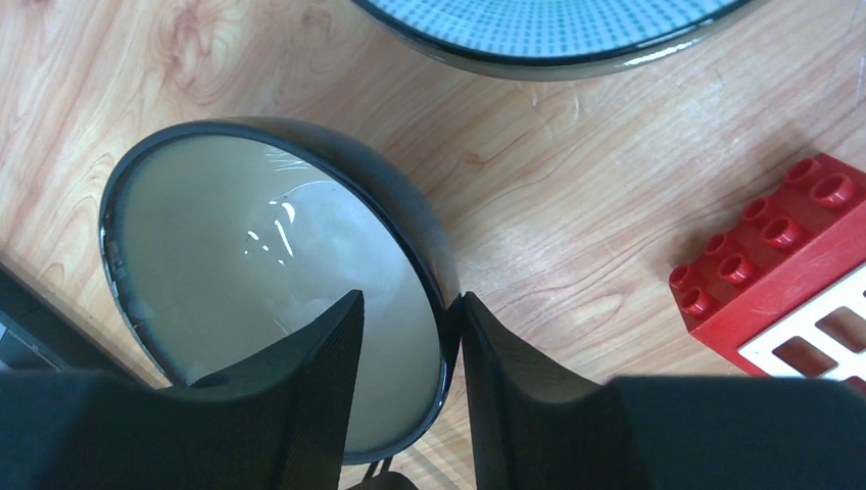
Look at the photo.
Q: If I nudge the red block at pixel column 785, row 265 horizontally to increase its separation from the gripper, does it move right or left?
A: right
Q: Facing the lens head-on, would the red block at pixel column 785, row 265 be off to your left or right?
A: left
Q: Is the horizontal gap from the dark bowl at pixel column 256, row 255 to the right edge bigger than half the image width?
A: yes
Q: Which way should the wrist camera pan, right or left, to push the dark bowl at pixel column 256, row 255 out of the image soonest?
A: right
